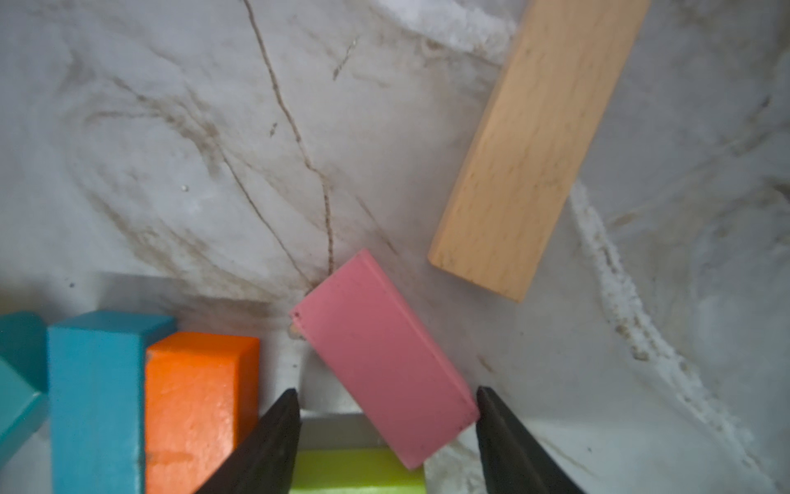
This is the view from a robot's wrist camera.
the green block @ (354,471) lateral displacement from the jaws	Left: 0.5 inches.
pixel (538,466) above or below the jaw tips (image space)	Below.
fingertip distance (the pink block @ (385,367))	0.8 inches.
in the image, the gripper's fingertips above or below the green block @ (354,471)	Above.
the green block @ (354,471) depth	3.6 inches.
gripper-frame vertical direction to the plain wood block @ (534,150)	Up.
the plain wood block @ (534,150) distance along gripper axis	0.7 inches.
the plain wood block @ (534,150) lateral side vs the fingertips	Right.
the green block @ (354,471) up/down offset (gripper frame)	Down: 0.6 inches.
